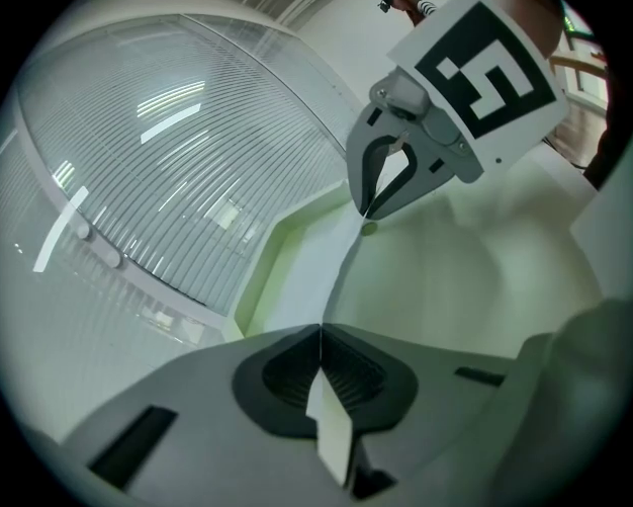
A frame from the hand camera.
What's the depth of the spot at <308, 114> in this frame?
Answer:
62.2 centimeters.
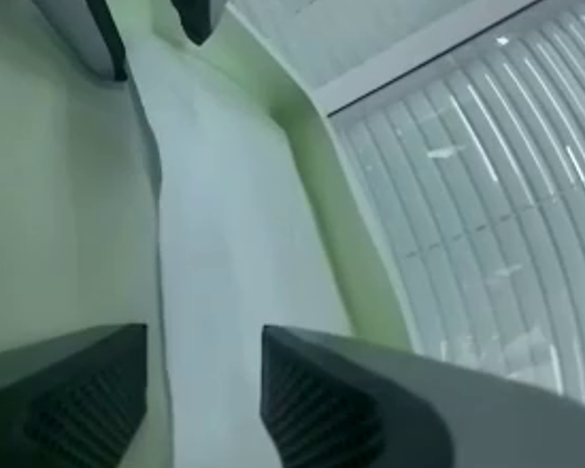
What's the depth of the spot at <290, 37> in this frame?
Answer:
36.9 centimeters.
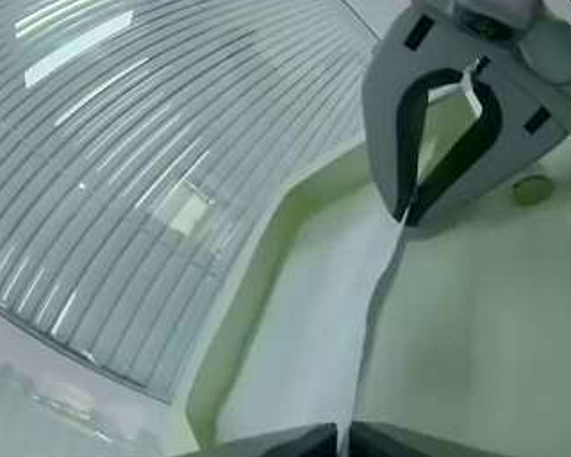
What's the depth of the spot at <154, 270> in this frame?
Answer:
29.5 centimeters.
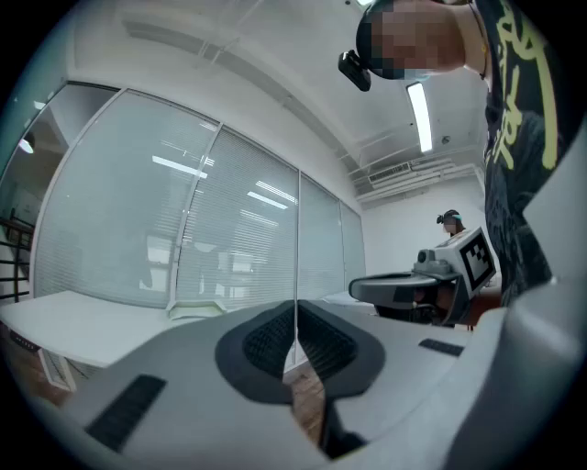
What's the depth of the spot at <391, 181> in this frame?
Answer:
226.0 centimeters.
